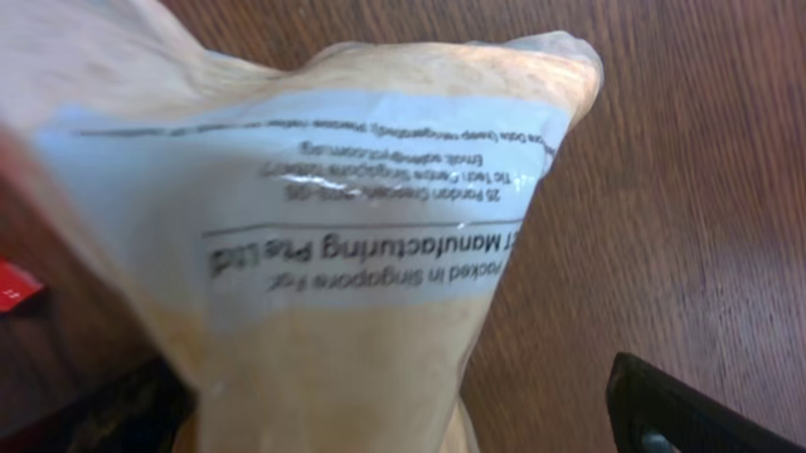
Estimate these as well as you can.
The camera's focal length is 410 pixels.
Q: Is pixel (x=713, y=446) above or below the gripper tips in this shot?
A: Below.
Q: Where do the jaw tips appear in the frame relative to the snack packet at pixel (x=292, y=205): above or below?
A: Below.
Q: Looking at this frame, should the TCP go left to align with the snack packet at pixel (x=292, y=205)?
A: Yes.
